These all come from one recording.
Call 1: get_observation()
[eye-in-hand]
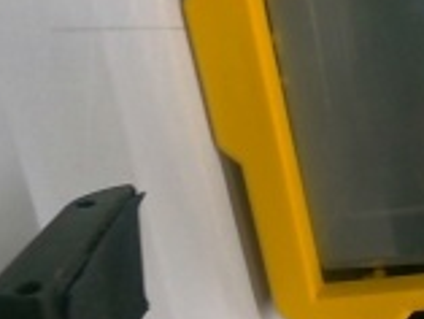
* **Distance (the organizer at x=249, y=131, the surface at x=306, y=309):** 0.069 meters
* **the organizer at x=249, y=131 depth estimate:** 0.204 meters
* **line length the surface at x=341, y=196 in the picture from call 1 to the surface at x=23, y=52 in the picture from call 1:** 0.123 meters
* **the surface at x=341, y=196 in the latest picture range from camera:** 0.211 meters
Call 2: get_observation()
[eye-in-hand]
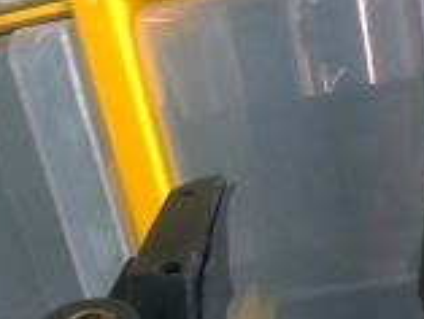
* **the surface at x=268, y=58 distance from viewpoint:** 0.148 meters
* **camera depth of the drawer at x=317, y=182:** 0.153 meters
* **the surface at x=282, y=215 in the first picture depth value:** 0.207 meters
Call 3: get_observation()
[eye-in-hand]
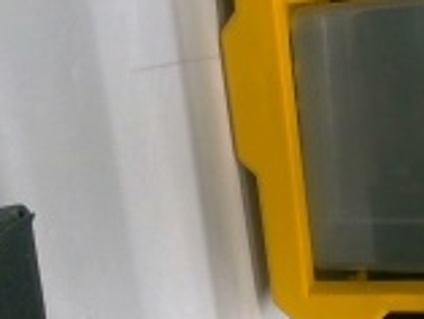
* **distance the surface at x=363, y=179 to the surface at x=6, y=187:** 0.157 meters
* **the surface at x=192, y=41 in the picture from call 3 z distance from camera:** 0.213 meters
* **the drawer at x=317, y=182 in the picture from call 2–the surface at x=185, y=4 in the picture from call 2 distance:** 0.056 meters
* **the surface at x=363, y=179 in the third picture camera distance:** 0.241 meters
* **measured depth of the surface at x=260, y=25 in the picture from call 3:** 0.228 meters
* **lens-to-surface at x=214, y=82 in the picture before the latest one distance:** 0.153 meters
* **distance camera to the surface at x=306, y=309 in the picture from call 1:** 0.211 meters
